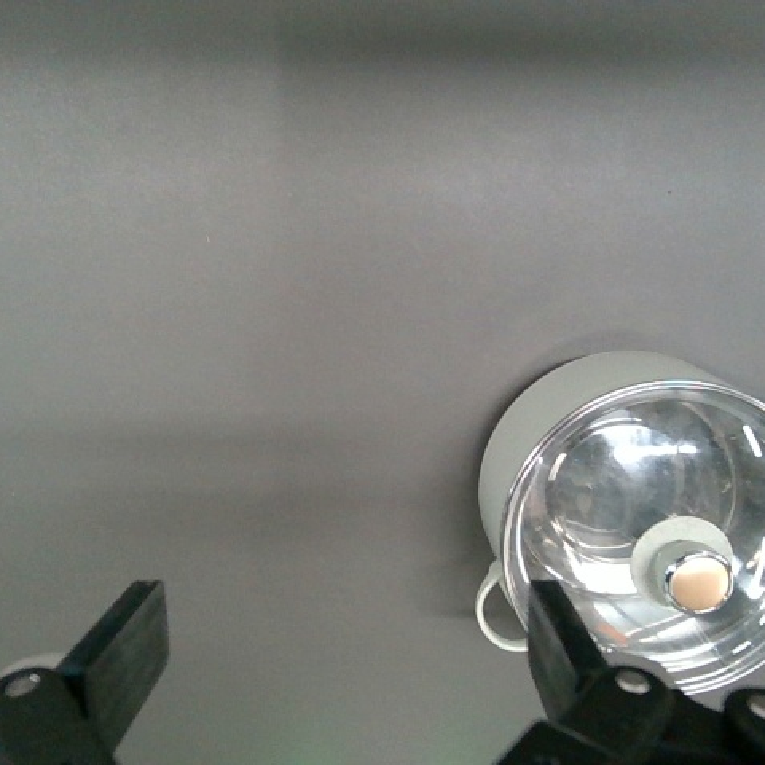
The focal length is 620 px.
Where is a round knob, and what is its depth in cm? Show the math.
Pixel: (698, 580)
Opposite edges: (666, 593), (730, 572)
Span in the image = sqrt((730 - 666)**2 + (593 - 572)**2) = 67 px
Real span ~ 4.3 cm
Distance = focal length * real span / span in the image = 620 * 4.3 / 67 = 39.8 cm
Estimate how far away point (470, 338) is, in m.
0.557
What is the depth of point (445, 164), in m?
0.527
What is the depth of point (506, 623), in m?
0.543
